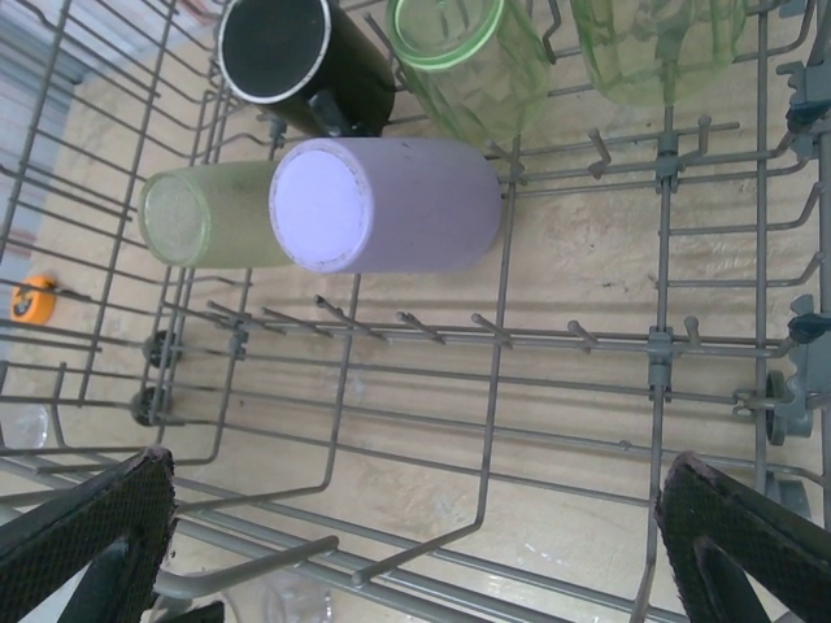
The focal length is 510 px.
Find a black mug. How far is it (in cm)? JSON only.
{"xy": [294, 59], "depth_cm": 29.8}
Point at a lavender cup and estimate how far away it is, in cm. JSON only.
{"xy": [390, 205], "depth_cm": 22.8}
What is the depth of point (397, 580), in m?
0.19
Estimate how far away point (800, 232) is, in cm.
27.5
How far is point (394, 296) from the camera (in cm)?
38.7
